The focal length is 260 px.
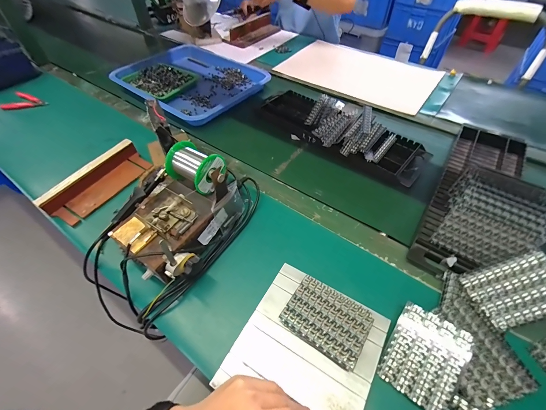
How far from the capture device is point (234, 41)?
1072mm

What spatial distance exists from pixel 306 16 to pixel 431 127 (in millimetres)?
785

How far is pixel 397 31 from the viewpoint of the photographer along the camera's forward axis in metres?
2.07

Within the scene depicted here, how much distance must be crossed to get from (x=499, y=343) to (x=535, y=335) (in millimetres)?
84

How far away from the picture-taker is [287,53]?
1.02 meters

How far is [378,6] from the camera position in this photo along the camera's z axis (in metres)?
2.04

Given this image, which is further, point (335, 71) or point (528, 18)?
point (528, 18)

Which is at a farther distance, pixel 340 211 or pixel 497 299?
pixel 340 211

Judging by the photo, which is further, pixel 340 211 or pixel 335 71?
pixel 335 71

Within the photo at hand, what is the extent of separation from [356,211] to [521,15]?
49.59 inches

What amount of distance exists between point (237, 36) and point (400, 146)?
0.85 meters

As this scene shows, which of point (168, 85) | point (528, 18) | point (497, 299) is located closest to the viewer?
point (497, 299)

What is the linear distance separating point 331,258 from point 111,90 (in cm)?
89.5

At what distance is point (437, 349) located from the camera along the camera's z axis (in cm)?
34.0

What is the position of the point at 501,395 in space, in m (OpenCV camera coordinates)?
(0.281, 0.234, 0.318)

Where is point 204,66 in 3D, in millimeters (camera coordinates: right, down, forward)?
(-270, -543, 1017)

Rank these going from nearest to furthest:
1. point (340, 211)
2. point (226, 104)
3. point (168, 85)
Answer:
point (340, 211) < point (226, 104) < point (168, 85)

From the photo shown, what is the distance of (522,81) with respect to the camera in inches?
43.89

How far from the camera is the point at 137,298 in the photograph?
1.675 ft

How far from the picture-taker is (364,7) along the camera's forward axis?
2.07 metres

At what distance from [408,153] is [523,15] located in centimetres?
105.9

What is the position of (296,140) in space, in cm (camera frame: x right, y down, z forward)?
(6.1, -16.7, 67.4)

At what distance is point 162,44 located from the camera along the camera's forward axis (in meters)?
1.26
